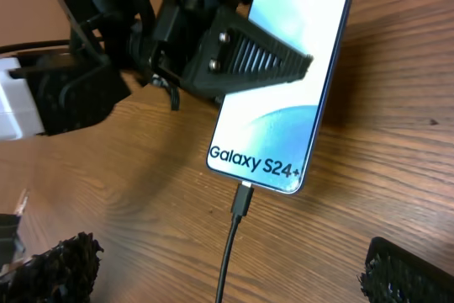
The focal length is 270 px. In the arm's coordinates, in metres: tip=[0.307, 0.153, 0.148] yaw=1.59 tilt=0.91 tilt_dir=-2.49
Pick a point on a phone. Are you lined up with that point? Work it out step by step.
Phone: pixel (270, 116)
Going straight down, the gripper lands at: (357, 236)
Gap right in the image ≈ -0.025 m
Gap up in the image ≈ 0.080 m
Image right, in the arm's axes = (cos(yaw), sin(yaw)) = (cos(1.59), sin(1.59)) = (-0.019, 1.000)
Image up, in the arm's axes = (-sin(yaw), cos(yaw)) = (-1.000, -0.019)
Move = gap right * image right + gap up * image up = -0.025 * (-0.019, 1.000) + 0.080 * (-1.000, -0.019) = (-0.080, -0.027) m
Goal = tip + move = (0.307, 0.153) + (-0.080, -0.027) = (0.227, 0.126) m
Length of the move = sqrt((-0.080)^2 + (-0.027)^2) = 0.084 m
Lined up (within 0.02 m)? 0.084 >= 0.02, so no
